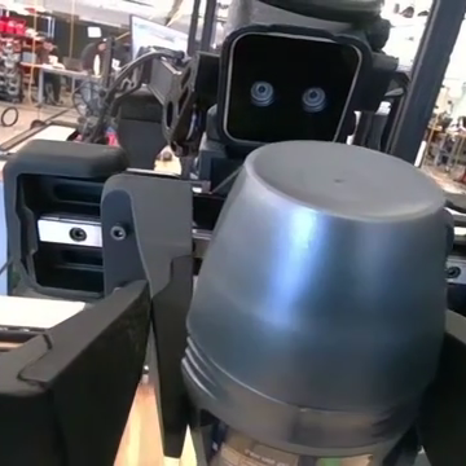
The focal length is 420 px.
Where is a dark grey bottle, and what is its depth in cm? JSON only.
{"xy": [316, 319], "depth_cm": 6.2}
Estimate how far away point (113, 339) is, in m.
0.08
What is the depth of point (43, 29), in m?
4.62
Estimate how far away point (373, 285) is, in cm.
6.1
